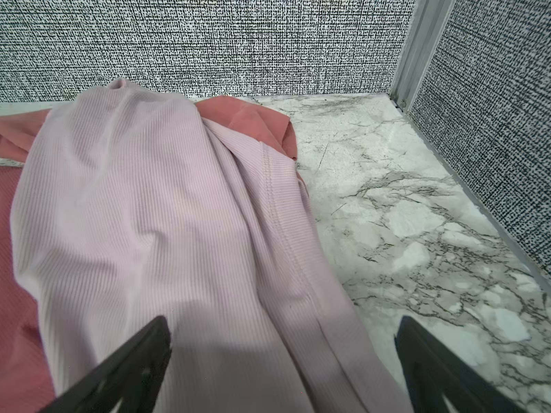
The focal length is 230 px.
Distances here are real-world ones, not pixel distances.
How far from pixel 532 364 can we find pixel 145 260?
25.1cm

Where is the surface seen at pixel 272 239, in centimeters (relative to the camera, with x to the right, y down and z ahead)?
(-0.2, 1.9, 14.6)

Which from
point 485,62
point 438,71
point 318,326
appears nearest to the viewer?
point 318,326

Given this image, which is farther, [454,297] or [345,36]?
[345,36]

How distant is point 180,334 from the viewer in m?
0.106

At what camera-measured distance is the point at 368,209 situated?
9.11 inches

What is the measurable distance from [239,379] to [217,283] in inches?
1.57

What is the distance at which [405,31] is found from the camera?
37.1 cm

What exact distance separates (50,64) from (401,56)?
1.895ft

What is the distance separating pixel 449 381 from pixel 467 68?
39.4cm

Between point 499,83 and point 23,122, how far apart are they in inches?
19.87

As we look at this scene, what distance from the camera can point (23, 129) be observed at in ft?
0.691

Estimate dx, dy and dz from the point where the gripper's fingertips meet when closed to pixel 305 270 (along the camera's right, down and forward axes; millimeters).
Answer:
(14, -13, 39)

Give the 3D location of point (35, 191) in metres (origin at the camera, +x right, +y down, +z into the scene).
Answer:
(-0.159, -0.009, 0.161)

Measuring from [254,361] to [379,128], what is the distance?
319mm

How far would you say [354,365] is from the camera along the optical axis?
0.114 meters

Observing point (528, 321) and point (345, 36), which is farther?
point (345, 36)

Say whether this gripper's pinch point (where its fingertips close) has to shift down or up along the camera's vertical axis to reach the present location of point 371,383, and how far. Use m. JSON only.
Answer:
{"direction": "down", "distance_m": 0.031}

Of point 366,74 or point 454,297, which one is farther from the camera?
point 366,74

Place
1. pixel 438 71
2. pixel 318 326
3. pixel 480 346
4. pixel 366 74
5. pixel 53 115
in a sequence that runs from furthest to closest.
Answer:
pixel 366 74 > pixel 438 71 > pixel 53 115 > pixel 480 346 > pixel 318 326

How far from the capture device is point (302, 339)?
0.121m

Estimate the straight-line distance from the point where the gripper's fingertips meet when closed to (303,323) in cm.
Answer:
3.2

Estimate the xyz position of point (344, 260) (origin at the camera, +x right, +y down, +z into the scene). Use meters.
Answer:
(0.059, 0.043, 0.197)

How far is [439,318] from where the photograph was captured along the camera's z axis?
16.6cm

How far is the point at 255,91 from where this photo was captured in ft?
1.377

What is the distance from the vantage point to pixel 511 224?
0.869ft

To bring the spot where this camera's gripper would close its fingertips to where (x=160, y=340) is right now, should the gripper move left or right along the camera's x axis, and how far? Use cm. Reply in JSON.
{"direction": "left", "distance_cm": 4.7}
